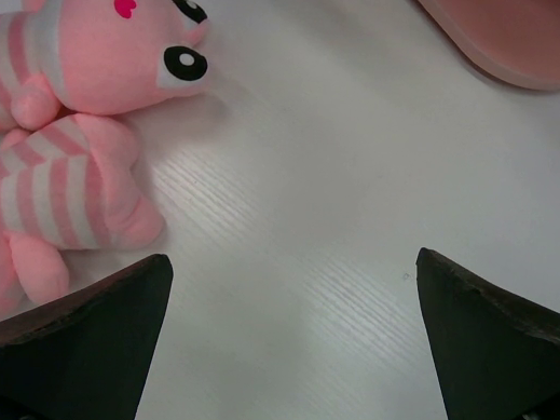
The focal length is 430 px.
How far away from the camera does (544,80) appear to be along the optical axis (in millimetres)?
337

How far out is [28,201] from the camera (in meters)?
0.258

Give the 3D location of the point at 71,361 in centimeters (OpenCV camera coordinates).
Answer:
(-4.3, 3.1, 9.0)

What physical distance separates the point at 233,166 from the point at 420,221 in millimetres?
155

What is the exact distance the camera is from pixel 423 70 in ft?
1.196

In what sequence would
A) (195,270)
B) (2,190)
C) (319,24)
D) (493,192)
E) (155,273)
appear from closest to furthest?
(155,273), (2,190), (195,270), (493,192), (319,24)

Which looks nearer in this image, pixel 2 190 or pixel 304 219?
pixel 2 190

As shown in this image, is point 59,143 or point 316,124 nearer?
point 59,143

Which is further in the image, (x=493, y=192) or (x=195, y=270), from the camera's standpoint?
(x=493, y=192)

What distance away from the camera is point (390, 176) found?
0.343 m

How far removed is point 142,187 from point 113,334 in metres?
0.239

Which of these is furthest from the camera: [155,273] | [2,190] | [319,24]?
[319,24]

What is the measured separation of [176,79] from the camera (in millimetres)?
290

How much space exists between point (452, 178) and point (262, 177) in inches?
6.15

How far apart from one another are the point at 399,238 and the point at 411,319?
0.062m

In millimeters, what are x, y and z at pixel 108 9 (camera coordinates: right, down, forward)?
(-107, -126, 271)

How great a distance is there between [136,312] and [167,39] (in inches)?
8.94

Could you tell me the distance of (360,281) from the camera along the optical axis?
0.324 meters

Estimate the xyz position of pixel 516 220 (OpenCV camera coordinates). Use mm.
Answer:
(195, 9, 339)

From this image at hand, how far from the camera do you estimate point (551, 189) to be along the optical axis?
0.346 meters

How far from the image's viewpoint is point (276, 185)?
0.338 meters

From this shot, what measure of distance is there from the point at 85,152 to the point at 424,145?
0.833ft

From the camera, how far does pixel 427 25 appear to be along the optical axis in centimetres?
37.4
